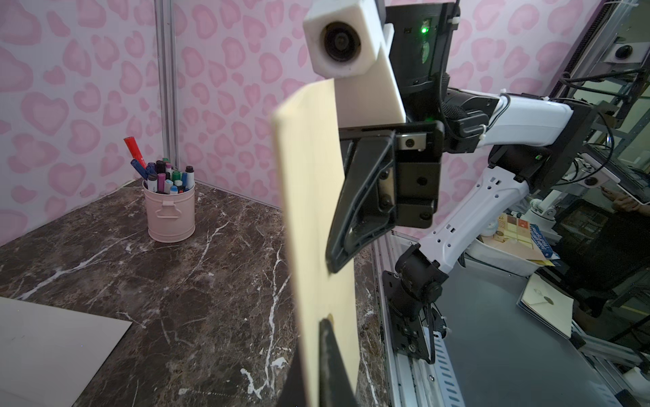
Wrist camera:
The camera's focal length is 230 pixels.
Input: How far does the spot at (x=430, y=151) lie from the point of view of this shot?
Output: 15.5cm
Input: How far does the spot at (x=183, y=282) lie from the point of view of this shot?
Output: 43.3cm
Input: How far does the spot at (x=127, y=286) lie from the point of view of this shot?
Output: 39.9cm
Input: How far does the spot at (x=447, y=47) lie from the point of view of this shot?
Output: 18.7cm
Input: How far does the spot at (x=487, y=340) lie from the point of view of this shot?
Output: 51.0cm
